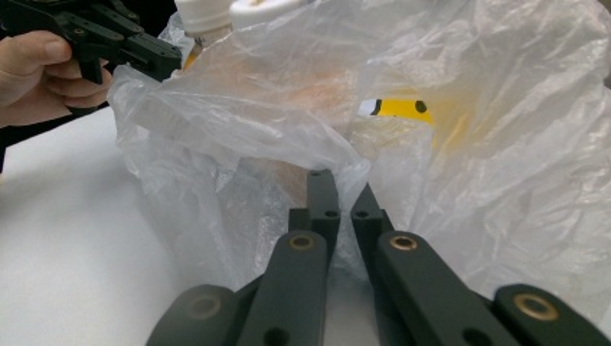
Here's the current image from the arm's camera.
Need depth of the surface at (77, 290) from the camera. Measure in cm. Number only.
24.4

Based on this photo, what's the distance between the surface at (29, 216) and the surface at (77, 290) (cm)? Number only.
14.1

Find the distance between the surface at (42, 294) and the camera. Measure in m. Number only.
0.248

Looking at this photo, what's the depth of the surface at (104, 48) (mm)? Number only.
217

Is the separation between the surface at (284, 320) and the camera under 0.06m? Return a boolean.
true

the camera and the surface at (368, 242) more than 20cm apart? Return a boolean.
false

